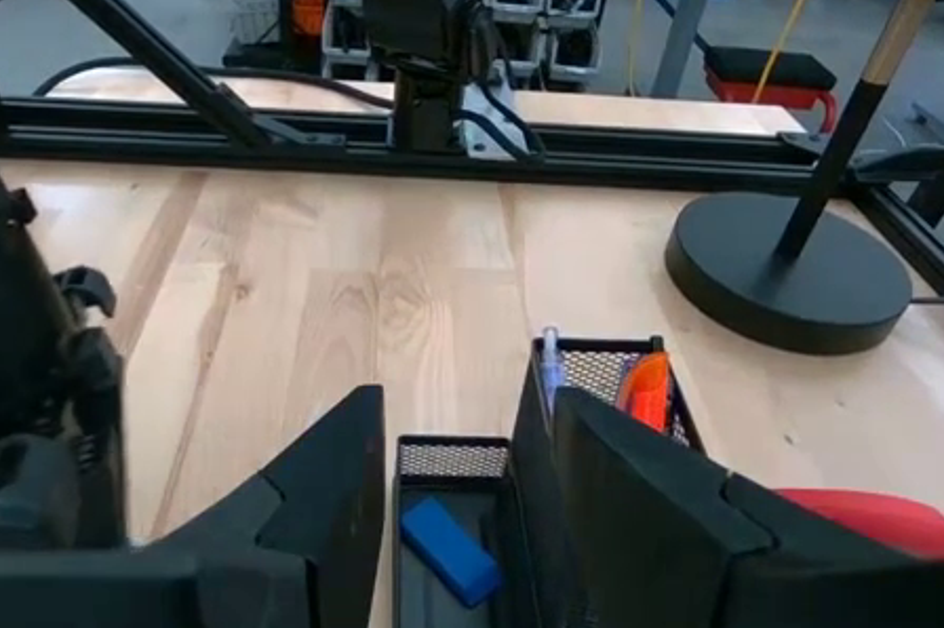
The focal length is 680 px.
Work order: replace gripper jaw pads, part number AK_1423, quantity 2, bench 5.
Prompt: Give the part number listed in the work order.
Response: AK_1423

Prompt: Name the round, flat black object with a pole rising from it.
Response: It is the base of a stand.

Prompt: will need to grip the blue block at (449, 548), how wide is it
(Unit: centimetres)
Response: 2.4 cm

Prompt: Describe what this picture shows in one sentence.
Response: A robot's black gripper jaws reach over a light wooden table holding a black mesh organizer with a few small items, with a black frame and workshop equipment behind.

Prompt: How long is the blue block at (449, 548) at its longest point (centimetres)?
Response: 5.1 cm

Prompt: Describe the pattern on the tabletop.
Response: It has a natural wood grain with swirls and darker streaks.

